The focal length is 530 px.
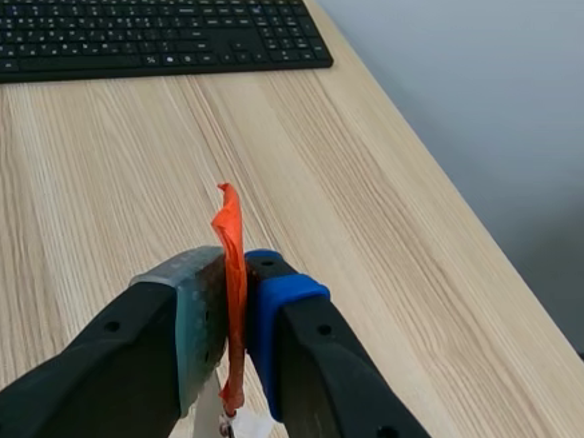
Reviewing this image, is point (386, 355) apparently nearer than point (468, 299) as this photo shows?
Yes

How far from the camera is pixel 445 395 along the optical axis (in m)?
0.397

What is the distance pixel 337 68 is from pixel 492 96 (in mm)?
249

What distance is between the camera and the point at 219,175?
1.578 feet

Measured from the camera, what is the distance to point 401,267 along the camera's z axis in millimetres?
465

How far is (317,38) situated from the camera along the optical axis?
0.633m

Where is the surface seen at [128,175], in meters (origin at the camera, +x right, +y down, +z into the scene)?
(-0.141, -0.037, 0.455)

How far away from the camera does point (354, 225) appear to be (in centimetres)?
48.3

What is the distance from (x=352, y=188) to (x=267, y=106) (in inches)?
5.12

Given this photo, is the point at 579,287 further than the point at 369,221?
Yes

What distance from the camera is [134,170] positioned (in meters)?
0.460

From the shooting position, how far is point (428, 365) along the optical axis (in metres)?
0.410

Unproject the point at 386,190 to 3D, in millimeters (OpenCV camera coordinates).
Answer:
(94, -28, 522)

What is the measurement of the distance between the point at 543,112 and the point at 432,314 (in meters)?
0.430

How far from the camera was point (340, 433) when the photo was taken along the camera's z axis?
2.58 inches

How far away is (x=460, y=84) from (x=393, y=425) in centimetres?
73.9

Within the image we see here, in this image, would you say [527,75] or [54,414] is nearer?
[54,414]

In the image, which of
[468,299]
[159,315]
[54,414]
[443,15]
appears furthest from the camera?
[443,15]

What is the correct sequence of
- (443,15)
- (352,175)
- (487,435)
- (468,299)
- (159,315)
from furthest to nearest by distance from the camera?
(443,15)
(352,175)
(468,299)
(487,435)
(159,315)

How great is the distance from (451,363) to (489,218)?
1.701ft

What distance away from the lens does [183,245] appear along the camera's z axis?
16.73 inches

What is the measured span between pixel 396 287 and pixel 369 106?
0.238m

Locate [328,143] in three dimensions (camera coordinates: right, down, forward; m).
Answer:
(0.037, -0.077, 0.544)
